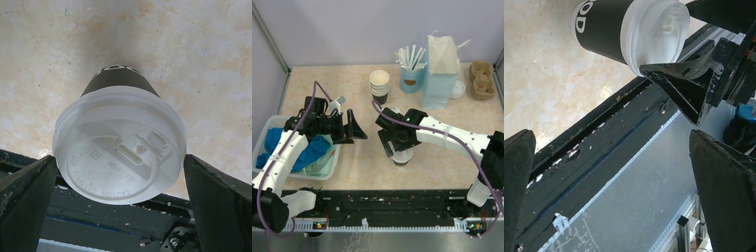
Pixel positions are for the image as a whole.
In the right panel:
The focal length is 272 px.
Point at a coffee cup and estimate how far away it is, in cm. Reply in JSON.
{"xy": [607, 27], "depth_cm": 28.4}
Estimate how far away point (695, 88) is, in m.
0.224
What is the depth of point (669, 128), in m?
0.607
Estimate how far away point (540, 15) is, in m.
0.305
